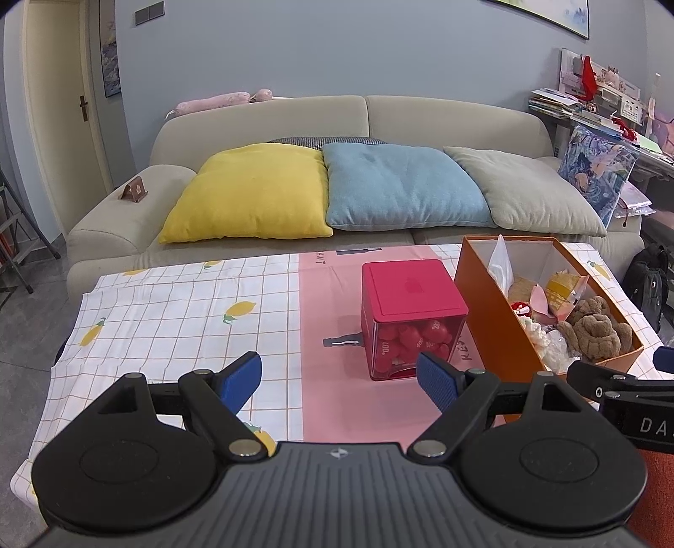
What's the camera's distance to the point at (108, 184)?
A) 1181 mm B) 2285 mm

B) 2285 mm

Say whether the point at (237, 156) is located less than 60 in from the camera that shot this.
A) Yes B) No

A) Yes

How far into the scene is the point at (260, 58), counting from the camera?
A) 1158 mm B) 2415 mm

A) 1158 mm

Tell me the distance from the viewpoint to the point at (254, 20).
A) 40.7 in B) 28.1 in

A) 40.7 in

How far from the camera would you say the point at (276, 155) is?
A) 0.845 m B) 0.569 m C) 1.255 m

A) 0.845 m

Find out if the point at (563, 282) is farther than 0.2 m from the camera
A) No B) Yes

B) Yes

